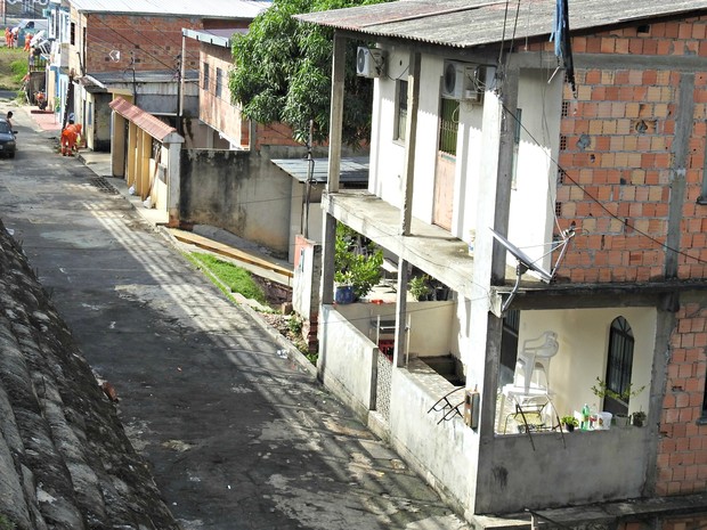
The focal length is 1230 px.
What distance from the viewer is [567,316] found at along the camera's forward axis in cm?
1480

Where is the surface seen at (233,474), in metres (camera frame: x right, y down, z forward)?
(-1.40, 2.45, 14.34)

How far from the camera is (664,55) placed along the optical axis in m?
12.6

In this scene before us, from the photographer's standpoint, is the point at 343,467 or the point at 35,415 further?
the point at 343,467

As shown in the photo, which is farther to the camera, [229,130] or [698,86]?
[229,130]

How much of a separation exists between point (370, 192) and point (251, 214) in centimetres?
1080

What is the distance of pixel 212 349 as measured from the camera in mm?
19406

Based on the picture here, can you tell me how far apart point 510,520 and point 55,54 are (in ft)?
141

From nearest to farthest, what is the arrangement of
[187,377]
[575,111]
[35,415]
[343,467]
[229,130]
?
1. [35,415]
2. [575,111]
3. [343,467]
4. [187,377]
5. [229,130]

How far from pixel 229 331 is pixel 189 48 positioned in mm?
23347

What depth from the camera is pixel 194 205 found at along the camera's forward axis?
95.0 feet

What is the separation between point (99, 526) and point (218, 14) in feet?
123

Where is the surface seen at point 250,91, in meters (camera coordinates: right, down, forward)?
(-2.26, -3.80, 26.92)

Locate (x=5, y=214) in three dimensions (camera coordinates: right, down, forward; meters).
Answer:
(-8.37, -1.21, 29.52)

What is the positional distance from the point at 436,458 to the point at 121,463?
7.28 metres

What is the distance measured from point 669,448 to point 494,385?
2.33 meters

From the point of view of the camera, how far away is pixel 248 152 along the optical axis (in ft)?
94.4

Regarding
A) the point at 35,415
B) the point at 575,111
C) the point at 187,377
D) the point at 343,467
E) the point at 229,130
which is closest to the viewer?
the point at 35,415

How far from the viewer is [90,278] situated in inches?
929

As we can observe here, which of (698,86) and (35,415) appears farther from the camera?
(698,86)

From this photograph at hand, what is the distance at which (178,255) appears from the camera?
26.2m

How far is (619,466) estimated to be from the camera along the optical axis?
13.6 metres

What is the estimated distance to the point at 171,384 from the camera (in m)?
17.5
